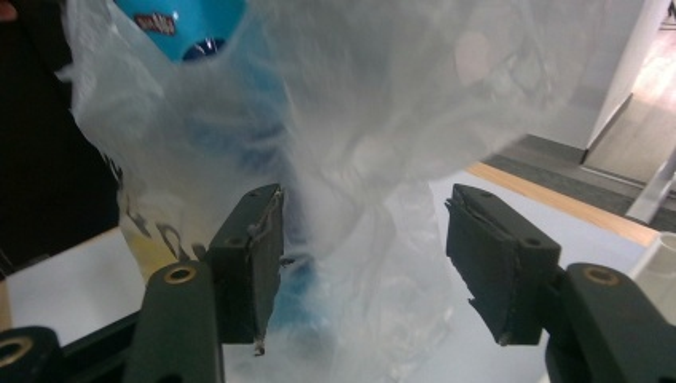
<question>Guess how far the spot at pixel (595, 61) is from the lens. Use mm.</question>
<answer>About 1328 mm</answer>
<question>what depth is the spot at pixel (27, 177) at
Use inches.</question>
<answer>About 36.8 in</answer>
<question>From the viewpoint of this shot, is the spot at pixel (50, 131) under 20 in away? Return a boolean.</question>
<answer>False</answer>
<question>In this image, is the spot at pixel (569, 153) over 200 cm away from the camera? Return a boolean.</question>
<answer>False</answer>
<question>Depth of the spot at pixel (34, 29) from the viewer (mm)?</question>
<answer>About 840 mm</answer>
